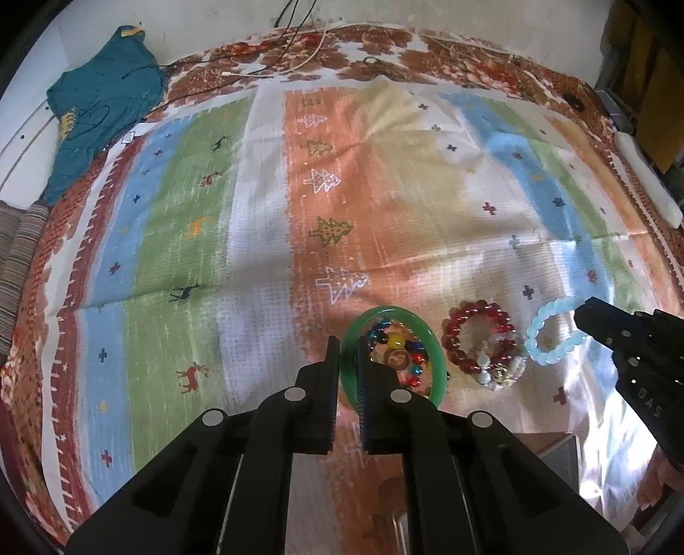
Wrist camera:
How far does the point at (321, 175) lie from the point of view of this shot?

approximately 0.285 m

how far away is the point at (365, 136) from the camera in this shot

approximately 0.323 m

How far into the scene is the point at (201, 186), counting from the camera?

approximately 0.276 m

